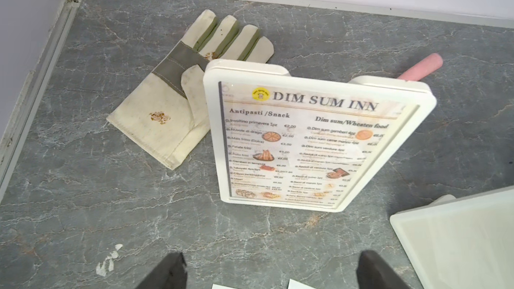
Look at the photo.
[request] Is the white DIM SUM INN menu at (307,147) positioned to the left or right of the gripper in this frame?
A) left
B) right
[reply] B
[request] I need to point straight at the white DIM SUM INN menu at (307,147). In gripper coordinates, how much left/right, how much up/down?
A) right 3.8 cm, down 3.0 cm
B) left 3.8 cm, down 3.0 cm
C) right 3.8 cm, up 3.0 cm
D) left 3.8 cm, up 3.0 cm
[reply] A
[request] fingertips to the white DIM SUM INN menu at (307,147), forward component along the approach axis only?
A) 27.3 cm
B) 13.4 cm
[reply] B
